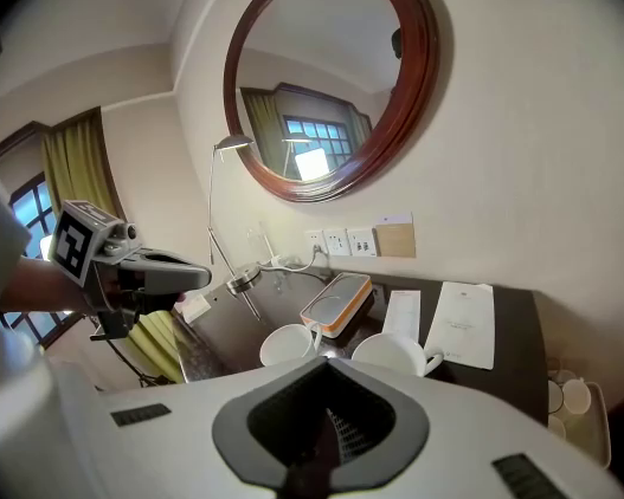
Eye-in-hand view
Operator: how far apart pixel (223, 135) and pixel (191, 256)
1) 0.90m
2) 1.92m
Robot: 1) 0.90m
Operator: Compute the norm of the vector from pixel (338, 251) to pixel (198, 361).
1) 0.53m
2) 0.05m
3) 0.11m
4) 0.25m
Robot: 1) 0.53m
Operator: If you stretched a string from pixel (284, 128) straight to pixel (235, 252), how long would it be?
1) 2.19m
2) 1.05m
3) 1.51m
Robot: 2) 1.05m
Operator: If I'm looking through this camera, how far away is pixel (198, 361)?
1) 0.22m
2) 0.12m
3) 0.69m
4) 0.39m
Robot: 4) 0.39m
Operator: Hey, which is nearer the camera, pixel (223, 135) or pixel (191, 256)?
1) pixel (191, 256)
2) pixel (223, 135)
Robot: 2) pixel (223, 135)
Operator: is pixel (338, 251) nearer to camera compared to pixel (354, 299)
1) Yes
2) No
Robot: 2) No
